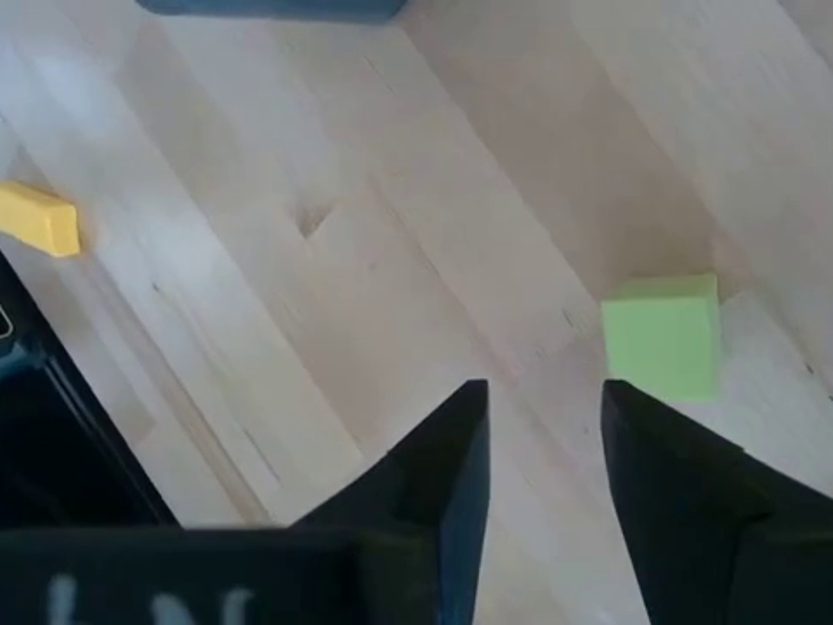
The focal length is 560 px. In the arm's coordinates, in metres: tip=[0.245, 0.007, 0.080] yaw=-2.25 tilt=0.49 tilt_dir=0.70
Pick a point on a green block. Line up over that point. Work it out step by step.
Green block: pixel (663, 339)
Spot straight below the gripper: (639, 320)
Error right in the picture ≈ 0.008 m
Error up in the picture ≈ -0.005 m
Picture right, in the arm's axes = (cos(yaw), sin(yaw)) = (cos(-2.25), sin(-2.25)) = (-0.628, -0.778)
Picture up, in the arm's axes = (-sin(yaw), cos(yaw)) = (0.778, -0.628)
Move = error right × picture right + error up × picture up = 0.008 × (-0.628, -0.778) + (-0.005) × (0.778, -0.628) = (-0.009, -0.003) m
Goal = tip + move = (0.245, 0.007) + (-0.009, -0.003) = (0.236, 0.004) m
Distance to move = √((-0.009)² + (-0.003)²) = 0.009 m
Lined up to begin with (within 0.02 m)? 0.009 < 0.02, so yes
